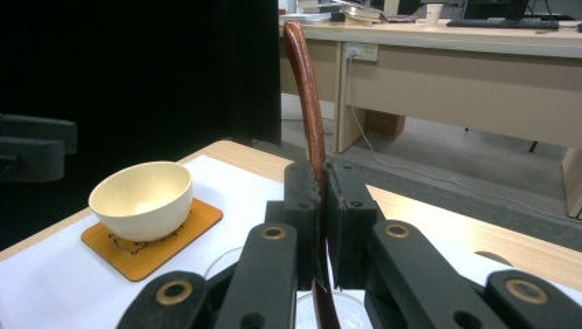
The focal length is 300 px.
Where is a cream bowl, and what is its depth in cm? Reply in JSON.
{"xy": [140, 200], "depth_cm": 42.3}
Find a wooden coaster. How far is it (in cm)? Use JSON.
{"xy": [136, 257], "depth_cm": 35.9}
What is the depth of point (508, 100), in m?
1.284
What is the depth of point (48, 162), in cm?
16.4
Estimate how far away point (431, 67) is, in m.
1.390
